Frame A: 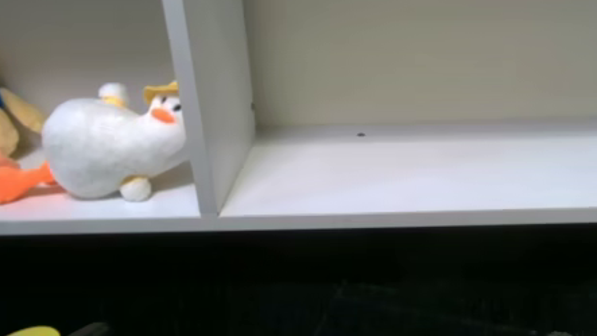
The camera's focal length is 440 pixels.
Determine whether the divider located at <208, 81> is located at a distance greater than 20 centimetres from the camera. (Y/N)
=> Y
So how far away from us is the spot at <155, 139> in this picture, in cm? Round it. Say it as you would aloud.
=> thirty-five centimetres
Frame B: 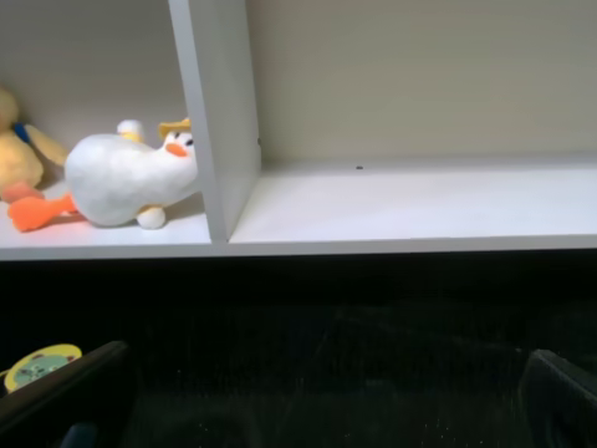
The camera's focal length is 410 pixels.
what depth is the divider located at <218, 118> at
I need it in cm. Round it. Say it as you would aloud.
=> thirty-two centimetres
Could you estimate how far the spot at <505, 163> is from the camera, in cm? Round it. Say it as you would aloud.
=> forty-four centimetres
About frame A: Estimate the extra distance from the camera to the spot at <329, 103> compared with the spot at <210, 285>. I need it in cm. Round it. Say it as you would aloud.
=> nine centimetres
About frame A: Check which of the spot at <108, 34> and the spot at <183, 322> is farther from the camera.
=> the spot at <108, 34>
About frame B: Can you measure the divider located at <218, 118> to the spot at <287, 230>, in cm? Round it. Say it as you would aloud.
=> ten centimetres
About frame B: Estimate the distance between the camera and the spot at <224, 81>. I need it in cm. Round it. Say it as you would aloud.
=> thirty-four centimetres
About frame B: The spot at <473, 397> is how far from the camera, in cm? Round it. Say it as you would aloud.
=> twenty-eight centimetres
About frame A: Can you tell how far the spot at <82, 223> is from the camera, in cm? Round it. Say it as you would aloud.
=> thirty-three centimetres
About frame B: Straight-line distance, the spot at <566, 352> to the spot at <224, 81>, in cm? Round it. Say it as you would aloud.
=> thirty-five centimetres
